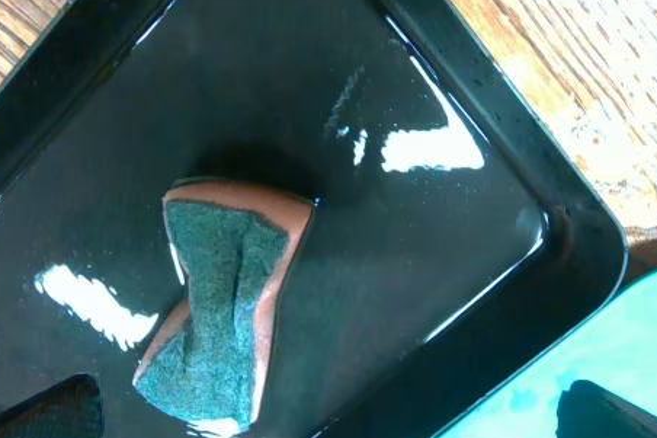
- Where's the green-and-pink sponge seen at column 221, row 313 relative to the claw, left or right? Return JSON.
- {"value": "left"}
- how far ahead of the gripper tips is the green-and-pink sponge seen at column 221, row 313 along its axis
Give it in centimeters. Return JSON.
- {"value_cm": 6.9}
